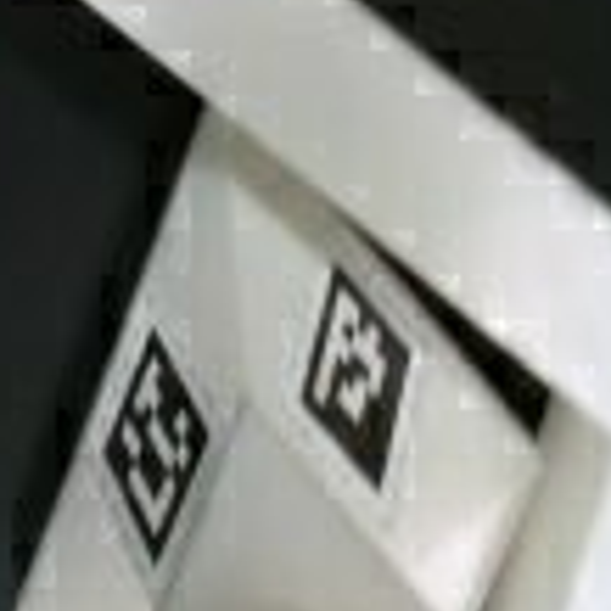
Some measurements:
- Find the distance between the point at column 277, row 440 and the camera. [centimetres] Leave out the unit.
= 13.6
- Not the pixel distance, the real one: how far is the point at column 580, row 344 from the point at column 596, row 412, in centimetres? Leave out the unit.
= 0.9
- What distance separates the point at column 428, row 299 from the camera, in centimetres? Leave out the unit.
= 18.8
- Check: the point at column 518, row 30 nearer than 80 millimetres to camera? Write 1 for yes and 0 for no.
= 0
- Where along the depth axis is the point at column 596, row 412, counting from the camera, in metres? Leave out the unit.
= 0.178
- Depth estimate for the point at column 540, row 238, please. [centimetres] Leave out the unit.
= 17.0
